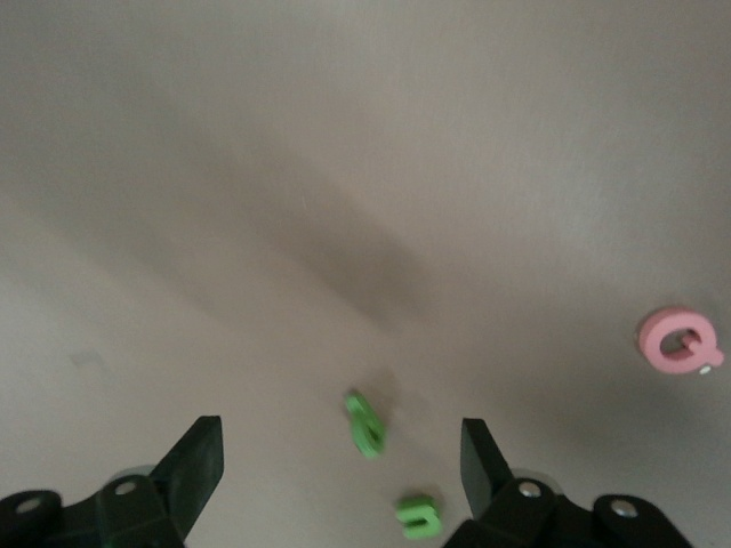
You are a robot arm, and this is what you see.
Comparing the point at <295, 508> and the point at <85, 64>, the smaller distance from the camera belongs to the point at <85, 64>.
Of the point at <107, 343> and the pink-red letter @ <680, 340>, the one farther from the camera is the point at <107, 343>.
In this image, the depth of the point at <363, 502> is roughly 10.9 inches.
